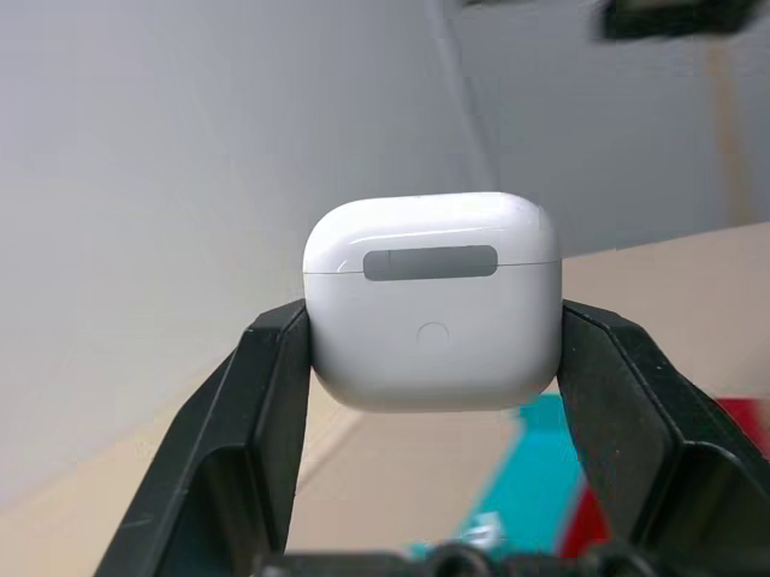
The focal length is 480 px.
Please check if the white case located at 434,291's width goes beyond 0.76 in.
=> yes
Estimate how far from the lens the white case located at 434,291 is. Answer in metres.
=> 0.088 m
